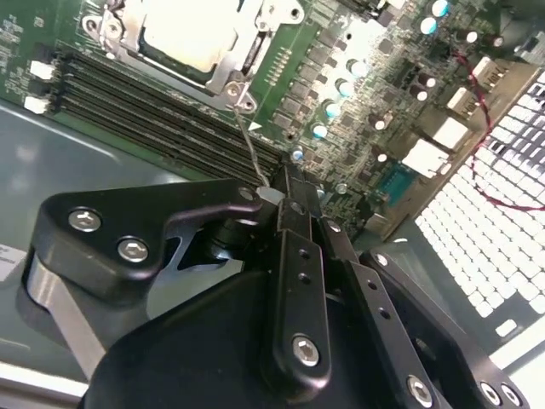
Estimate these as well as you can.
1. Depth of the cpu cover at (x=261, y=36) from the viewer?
18 cm
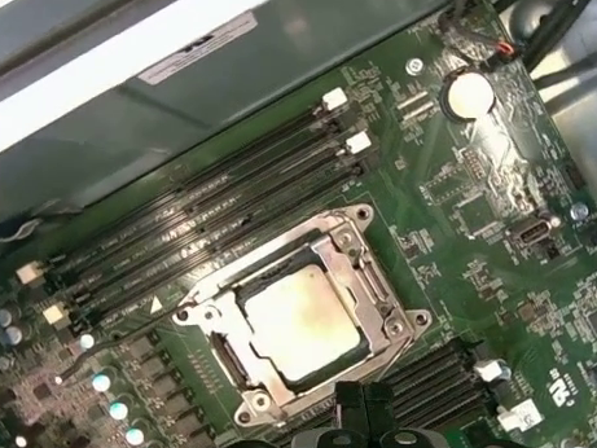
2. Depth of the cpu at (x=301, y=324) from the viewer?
23 cm
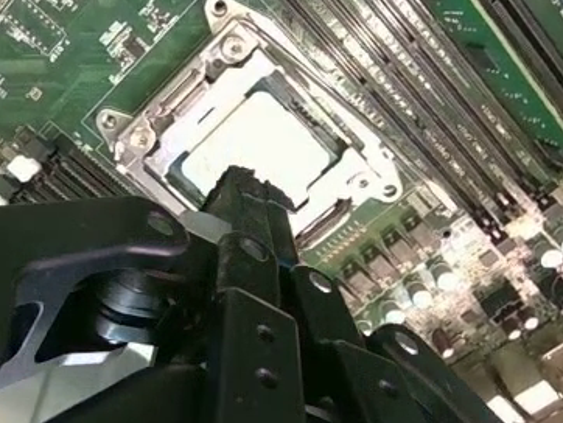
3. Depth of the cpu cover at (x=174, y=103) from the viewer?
22 cm
